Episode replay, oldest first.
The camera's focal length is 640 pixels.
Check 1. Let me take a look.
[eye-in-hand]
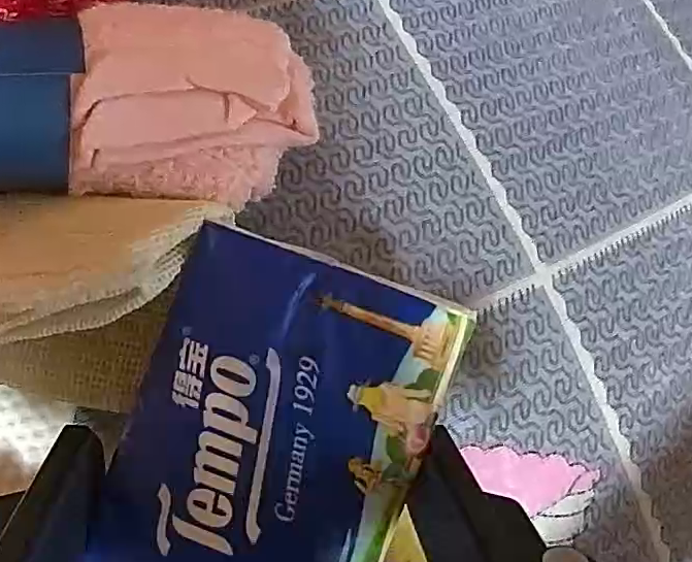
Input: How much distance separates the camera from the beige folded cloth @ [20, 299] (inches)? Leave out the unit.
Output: 4.2
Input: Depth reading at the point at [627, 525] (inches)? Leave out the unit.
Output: 6.1
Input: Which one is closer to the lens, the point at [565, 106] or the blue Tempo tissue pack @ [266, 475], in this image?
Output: blue Tempo tissue pack @ [266, 475]
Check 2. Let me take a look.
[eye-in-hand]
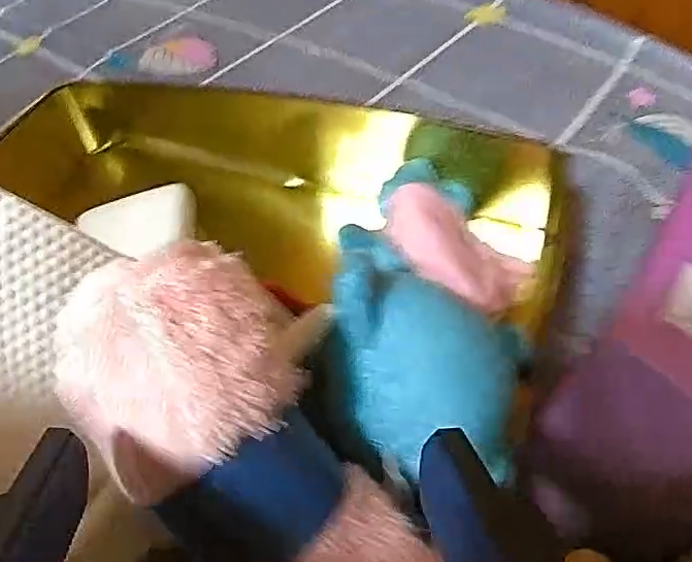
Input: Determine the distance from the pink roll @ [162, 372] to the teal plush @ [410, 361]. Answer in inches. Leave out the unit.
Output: 2.8
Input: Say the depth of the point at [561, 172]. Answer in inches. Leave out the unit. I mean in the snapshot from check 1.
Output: 7.0
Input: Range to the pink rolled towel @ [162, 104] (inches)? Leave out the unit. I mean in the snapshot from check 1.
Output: 4.6
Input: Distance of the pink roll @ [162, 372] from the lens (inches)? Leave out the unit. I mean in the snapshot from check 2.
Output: 4.9
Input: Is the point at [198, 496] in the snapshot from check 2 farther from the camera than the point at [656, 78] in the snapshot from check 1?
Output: no
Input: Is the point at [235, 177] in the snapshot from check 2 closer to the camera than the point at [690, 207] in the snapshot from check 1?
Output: no
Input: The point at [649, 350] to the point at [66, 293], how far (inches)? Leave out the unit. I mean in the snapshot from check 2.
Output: 6.2
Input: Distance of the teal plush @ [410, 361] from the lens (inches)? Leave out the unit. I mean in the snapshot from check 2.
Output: 6.7
